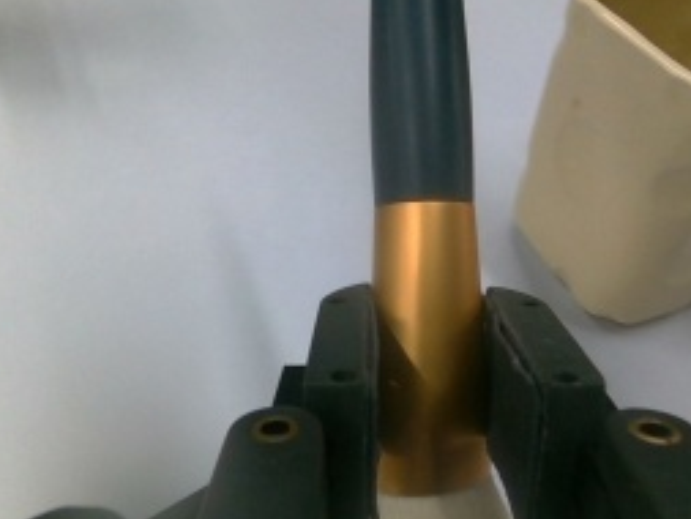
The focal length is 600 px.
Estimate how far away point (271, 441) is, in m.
0.065
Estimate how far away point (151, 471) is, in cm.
20.2
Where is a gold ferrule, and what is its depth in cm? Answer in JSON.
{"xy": [427, 277], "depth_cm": 8.2}
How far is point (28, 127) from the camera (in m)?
0.318
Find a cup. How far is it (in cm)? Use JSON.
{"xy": [675, 167], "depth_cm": 17.4}
